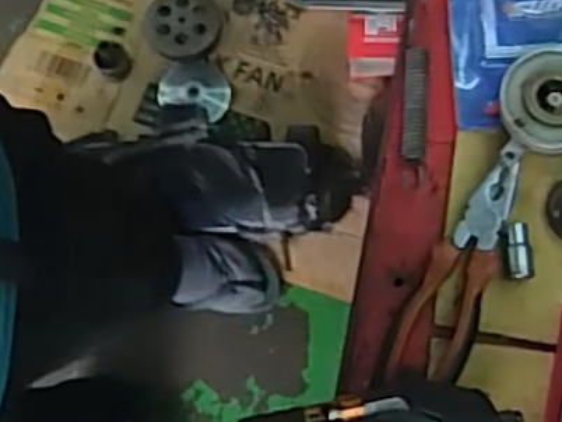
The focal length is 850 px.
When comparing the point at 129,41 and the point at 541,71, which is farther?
the point at 129,41

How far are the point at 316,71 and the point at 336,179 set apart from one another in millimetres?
186

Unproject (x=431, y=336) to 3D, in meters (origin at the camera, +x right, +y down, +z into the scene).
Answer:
(0.105, 0.088, 0.593)

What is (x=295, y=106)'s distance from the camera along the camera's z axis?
137.5 centimetres

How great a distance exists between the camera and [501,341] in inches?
23.13

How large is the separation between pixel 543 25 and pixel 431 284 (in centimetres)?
21.0

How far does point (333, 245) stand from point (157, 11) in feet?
1.539

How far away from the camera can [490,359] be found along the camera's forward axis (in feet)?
1.923

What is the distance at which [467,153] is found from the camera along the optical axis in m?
0.617

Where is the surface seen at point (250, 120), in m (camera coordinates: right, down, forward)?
(-0.046, -0.144, 1.367)

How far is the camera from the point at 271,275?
1293mm

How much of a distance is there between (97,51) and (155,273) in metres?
0.815

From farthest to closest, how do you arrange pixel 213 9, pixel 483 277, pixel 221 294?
pixel 213 9 > pixel 221 294 > pixel 483 277

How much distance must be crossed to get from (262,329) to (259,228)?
0.504 ft

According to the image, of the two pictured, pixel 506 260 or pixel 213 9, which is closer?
pixel 506 260

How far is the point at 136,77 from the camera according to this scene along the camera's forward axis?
55.01 inches

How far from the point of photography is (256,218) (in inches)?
49.51

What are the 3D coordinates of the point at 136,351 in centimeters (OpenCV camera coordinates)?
(-21.0, 20.6, 130.5)

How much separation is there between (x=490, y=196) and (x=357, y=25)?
84.3cm

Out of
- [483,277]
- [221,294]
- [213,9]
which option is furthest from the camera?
[213,9]

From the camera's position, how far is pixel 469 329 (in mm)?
578

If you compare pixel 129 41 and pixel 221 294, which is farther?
pixel 129 41

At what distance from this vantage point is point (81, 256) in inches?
23.65
